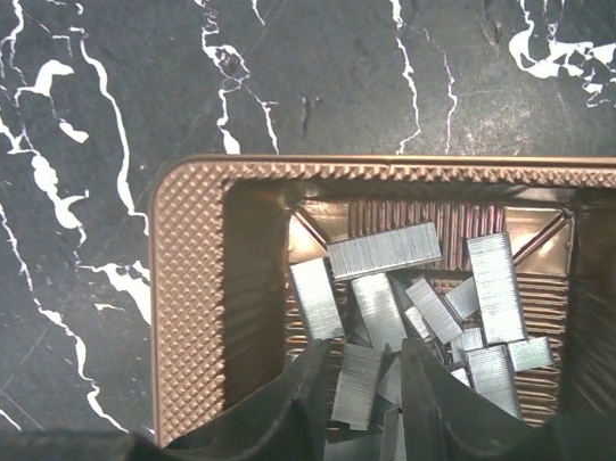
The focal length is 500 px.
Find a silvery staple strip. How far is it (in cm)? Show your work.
Pixel: (396, 249)
Opposite edges: (331, 263), (437, 240)
Size in the image = sqrt((437 - 331)**2 + (263 - 240)**2) = 108 px
Real size ~ 3.4 cm
Distance = focal length * real size / size in the image = 500 * 3.4 / 108 = 15.7 cm
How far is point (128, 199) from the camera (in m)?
0.17
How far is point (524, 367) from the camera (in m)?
0.15
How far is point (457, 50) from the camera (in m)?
0.15
